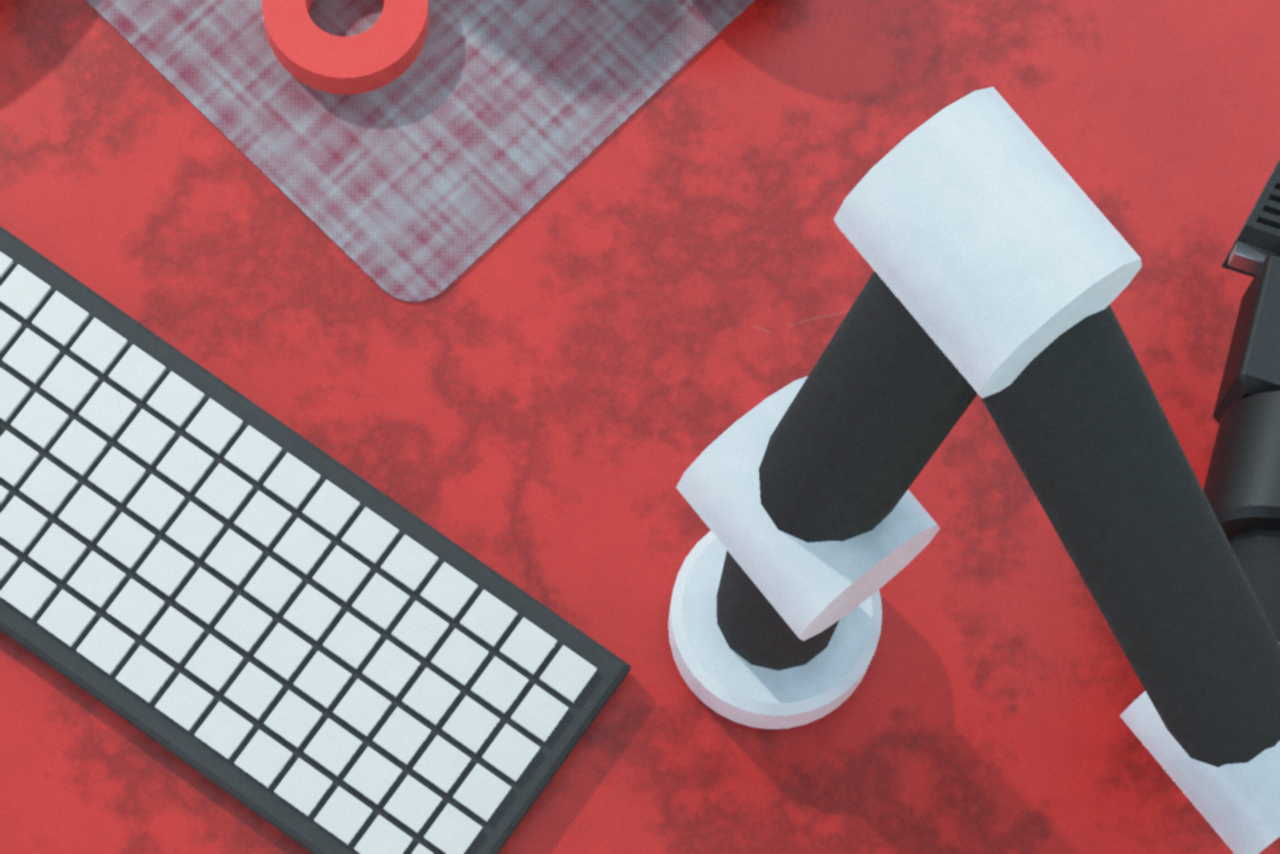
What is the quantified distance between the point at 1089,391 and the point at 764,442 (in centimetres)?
16.2

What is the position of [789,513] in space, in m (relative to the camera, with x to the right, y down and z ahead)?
(0.050, 0.029, 1.225)

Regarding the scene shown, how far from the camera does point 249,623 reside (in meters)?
1.429

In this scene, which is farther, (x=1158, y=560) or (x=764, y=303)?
(x=764, y=303)

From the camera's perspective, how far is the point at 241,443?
57.02 inches

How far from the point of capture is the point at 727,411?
1476 mm

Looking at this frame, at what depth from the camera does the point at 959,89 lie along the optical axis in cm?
151.6

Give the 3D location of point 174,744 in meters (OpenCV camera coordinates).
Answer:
(-0.179, 0.122, 1.418)

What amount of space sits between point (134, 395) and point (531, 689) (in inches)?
7.74

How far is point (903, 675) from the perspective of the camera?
4.753 feet

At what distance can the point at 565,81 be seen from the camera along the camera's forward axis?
59.43 inches

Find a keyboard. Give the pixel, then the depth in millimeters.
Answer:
(265, 595), 1432 millimeters

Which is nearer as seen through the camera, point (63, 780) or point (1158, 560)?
point (1158, 560)

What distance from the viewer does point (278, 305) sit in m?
1.482

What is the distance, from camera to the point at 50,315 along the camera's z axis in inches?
57.48

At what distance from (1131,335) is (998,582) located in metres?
0.117

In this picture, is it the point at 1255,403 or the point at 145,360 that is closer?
the point at 1255,403

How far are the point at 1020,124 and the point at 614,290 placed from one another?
1.403ft
